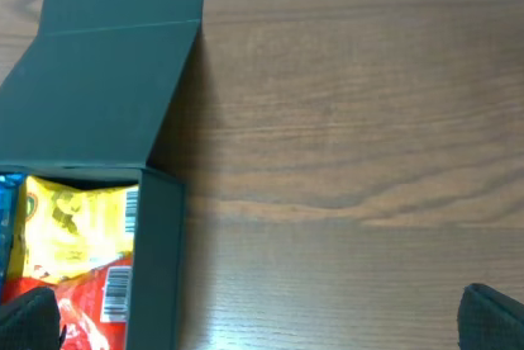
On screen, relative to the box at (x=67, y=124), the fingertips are lower.
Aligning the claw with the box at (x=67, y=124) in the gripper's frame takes 0.163m left and 0.044m down.
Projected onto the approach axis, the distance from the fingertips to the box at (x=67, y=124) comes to 0.267m.
